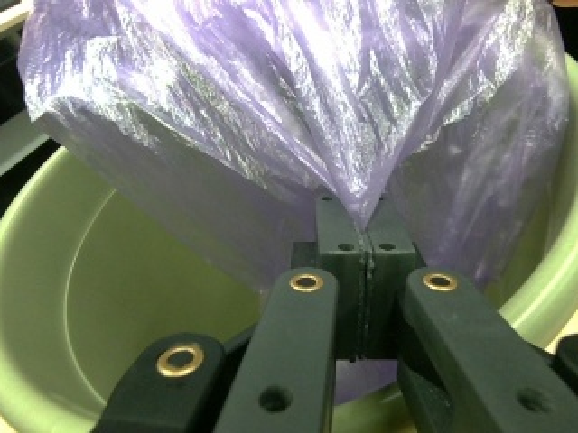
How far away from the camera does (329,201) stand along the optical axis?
0.340 feet

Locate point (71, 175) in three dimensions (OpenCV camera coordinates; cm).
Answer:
(-10.0, -1.9, 18.9)

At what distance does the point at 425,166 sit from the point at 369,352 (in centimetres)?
5.0

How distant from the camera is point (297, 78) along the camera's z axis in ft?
0.346

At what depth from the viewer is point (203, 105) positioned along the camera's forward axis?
109mm

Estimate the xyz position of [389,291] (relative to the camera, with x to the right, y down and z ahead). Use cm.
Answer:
(2.2, 1.6, 8.4)

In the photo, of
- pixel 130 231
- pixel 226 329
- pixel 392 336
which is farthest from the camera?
pixel 226 329

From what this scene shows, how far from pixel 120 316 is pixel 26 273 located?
4.7 cm

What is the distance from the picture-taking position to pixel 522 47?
4.37 inches

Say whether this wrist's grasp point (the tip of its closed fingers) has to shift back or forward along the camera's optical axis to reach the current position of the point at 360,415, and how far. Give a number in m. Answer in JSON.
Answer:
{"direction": "back", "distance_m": 0.036}

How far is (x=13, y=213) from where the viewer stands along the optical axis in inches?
6.42

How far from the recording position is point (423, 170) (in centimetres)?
10.2

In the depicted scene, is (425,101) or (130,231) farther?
(130,231)

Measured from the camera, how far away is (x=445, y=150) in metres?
0.102

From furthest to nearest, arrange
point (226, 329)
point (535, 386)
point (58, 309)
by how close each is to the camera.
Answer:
point (226, 329)
point (58, 309)
point (535, 386)

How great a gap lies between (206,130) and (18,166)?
2.189 meters

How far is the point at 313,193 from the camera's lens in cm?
10.8

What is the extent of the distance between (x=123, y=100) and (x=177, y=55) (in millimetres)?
20

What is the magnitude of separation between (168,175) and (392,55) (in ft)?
0.238

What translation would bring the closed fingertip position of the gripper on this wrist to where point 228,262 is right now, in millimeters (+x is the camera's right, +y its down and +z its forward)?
(-40, 9, 34)

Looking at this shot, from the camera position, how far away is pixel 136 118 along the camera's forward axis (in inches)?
4.29

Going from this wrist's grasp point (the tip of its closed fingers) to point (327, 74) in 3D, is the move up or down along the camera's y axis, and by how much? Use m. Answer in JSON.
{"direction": "up", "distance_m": 0.045}

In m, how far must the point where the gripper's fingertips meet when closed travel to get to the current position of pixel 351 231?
0.023

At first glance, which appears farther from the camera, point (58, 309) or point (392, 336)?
point (58, 309)

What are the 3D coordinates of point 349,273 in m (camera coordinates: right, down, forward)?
(0.013, 0.012, 0.084)

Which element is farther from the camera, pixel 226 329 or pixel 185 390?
pixel 226 329
